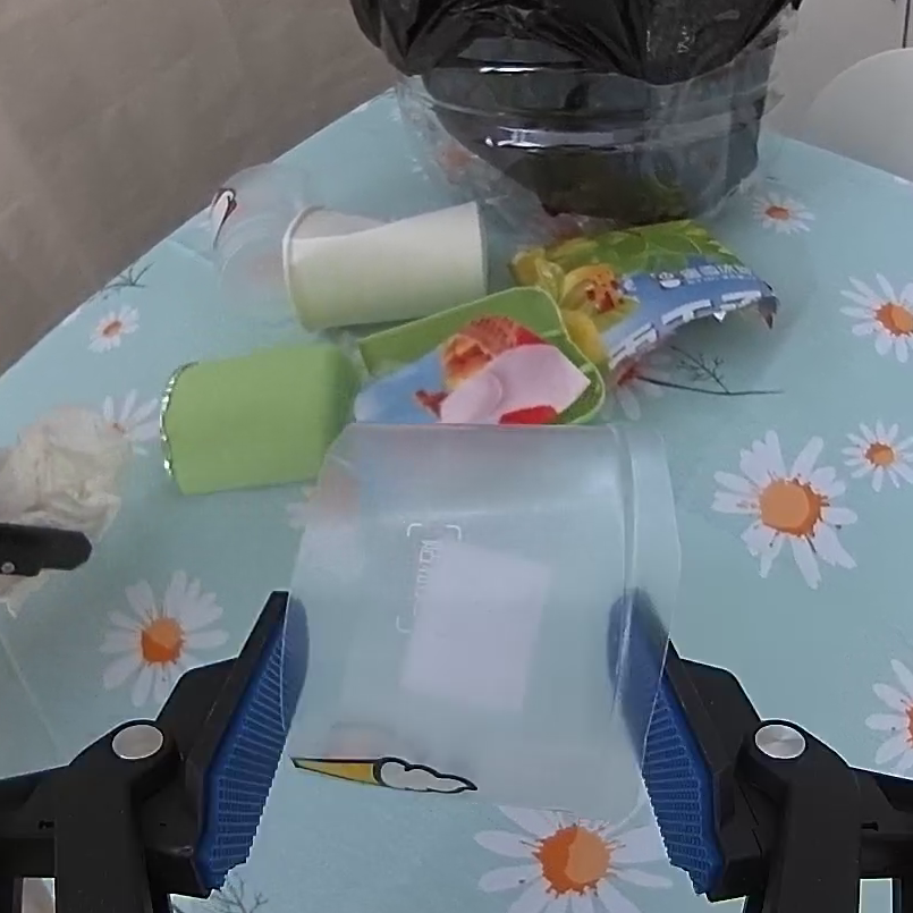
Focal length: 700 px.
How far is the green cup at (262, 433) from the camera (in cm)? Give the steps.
Actual size ≈ 5.7 cm
Edges: (253, 351), (269, 484)
Apparent size = √((269 - 253)² + (484 - 351)²) = 134 px
Distance from the camera = focal length · actual size / apparent size = 700 · 5.7 / 134 = 29.8 cm
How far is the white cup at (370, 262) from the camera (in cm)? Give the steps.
Actual size ≈ 9.2 cm
Edges: (284, 272), (484, 250)
Apparent size = √((484 - 284)² + (272 - 250)²) = 201 px
Distance from the camera = focal length · actual size / apparent size = 700 · 9.2 / 201 = 32.0 cm
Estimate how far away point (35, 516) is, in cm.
23.6
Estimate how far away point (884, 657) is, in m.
0.205
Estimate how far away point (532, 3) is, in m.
0.228
